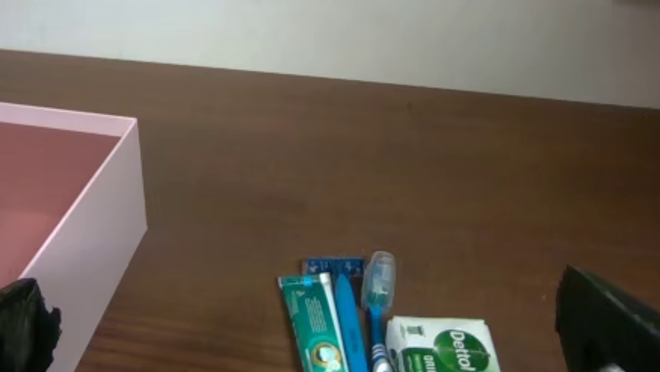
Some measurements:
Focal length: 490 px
If x runs from the photo's left edge rightward, is the green Dettol soap pack's x minus the toothpaste tube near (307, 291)'s x negative?
Answer:
No.
Rotate the picture 270 degrees clockwise. Does the green Dettol soap pack end up below or above the toothpaste tube?
Answer:
Above.
